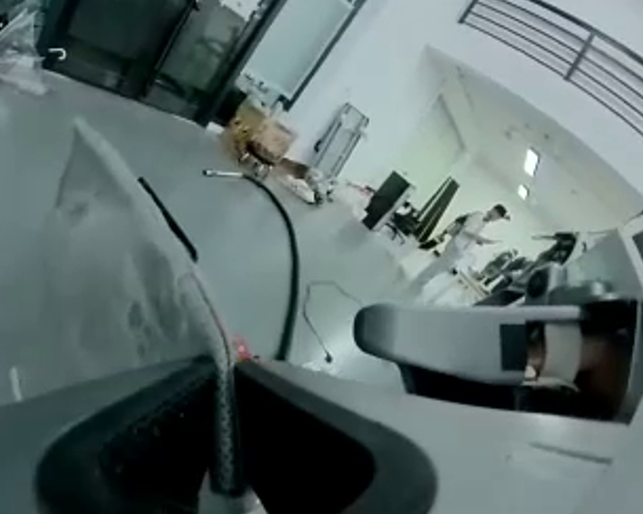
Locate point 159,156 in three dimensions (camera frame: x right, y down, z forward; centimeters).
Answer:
(-103.0, -64.4, 179.2)

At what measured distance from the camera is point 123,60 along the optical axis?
1.882 metres

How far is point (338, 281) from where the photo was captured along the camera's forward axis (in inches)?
92.28

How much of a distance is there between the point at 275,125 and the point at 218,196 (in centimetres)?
125.1

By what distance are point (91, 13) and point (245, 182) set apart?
182.2 cm

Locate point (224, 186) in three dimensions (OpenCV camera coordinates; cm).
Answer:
(-68.1, -50.4, 216.2)

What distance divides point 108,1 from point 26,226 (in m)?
1.979

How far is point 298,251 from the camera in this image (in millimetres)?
2225

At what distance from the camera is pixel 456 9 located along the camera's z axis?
144.77 inches

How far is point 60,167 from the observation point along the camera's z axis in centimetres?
106.2

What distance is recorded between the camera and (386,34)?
10.734 ft

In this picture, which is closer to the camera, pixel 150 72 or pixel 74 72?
pixel 74 72

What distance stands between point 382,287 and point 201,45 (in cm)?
271.9

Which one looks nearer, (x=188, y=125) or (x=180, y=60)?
(x=180, y=60)

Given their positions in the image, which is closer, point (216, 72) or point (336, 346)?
point (336, 346)

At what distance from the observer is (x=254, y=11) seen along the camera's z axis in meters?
2.331

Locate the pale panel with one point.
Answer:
[112,241]

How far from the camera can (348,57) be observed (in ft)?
10.367
